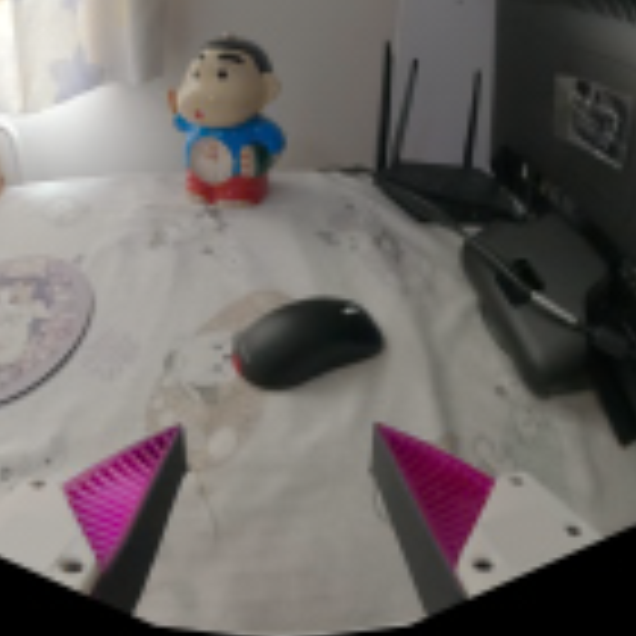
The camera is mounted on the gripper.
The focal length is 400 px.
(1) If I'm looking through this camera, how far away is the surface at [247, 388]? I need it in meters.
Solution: 0.302 m.
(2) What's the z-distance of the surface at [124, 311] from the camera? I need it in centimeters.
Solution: 34.3 cm.
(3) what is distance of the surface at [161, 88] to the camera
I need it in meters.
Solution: 0.679 m.
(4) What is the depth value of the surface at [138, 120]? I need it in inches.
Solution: 28.1 in.
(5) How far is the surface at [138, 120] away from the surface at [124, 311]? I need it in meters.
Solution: 0.592 m.
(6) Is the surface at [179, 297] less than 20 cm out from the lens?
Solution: Nope.
